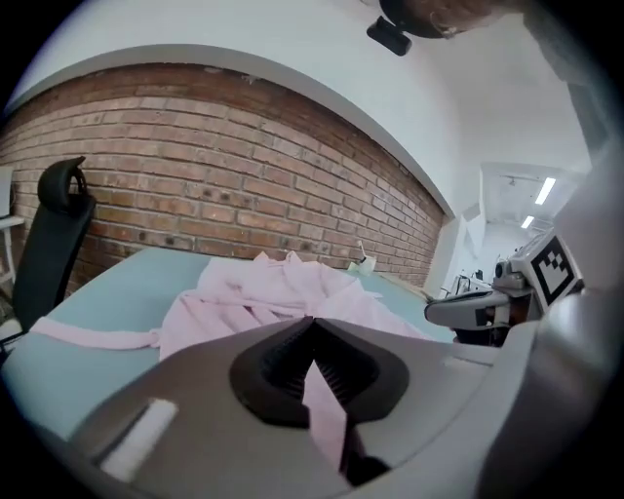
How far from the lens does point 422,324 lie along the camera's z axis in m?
0.324

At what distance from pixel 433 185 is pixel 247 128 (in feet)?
3.669

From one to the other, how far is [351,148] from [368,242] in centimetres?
48.5

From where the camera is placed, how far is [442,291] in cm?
121.4

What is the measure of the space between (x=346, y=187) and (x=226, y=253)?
1.872 feet

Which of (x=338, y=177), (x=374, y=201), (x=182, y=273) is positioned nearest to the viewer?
(x=182, y=273)

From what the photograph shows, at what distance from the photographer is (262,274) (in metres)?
0.393

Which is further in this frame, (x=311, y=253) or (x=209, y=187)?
(x=311, y=253)

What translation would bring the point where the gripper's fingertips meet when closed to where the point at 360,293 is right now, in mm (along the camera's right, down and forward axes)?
(121, 69, 256)

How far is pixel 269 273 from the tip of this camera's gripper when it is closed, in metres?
0.331

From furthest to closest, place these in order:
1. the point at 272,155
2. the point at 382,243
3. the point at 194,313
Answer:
the point at 382,243 → the point at 272,155 → the point at 194,313

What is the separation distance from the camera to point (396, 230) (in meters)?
0.880

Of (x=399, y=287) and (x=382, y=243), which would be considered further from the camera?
(x=382, y=243)

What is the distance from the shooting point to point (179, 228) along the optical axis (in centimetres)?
39.0

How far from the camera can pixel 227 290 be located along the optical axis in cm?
24.4

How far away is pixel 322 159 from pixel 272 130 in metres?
0.226

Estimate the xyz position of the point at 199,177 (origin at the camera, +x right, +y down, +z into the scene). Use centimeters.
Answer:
(-36.2, -22.6, 38.3)

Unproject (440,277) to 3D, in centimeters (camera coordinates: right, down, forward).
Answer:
(137.3, 31.8, 125.6)

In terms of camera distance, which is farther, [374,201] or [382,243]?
[382,243]

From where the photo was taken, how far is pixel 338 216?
25.75 inches

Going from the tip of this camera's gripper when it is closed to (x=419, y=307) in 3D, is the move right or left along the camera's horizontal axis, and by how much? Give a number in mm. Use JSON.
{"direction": "right", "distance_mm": 378}

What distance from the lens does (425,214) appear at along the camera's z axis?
41.02 inches

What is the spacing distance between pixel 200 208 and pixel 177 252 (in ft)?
0.546

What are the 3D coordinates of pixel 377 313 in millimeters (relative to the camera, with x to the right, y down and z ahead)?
(156, 155, 311)

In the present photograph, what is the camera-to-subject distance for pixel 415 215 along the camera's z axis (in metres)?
0.964

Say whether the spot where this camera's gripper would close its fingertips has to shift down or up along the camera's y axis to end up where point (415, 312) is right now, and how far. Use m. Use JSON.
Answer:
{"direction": "down", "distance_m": 0.155}

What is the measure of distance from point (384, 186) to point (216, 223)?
2.737 ft
